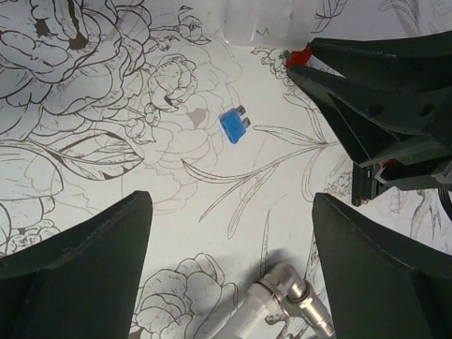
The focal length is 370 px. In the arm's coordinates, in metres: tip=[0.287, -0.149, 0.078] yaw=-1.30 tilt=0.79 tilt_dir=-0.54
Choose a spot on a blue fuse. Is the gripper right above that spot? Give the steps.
Blue fuse: pixel (231, 121)
Spot straight below the gripper: (145, 149)
Gap right in the image ~ 0.058 m
Gap up in the image ~ 0.007 m
Image right, in the arm's axes = (cos(yaw), sin(yaw)) = (cos(-1.30), sin(-1.30)) = (0.267, -0.964)
Image up, in the arm's axes = (-sin(yaw), cos(yaw)) = (0.964, 0.267)
Move = gap right * image right + gap up * image up = 0.058 * (0.267, -0.964) + 0.007 * (0.964, 0.267) = (0.022, -0.054) m
Goal = tip + move = (0.287, -0.149) + (0.022, -0.054) = (0.309, -0.203) m
Distance to move = sqrt(0.022**2 + (-0.054)**2) = 0.058 m
Lined up (within 0.02 m)? 0.058 >= 0.02, so no
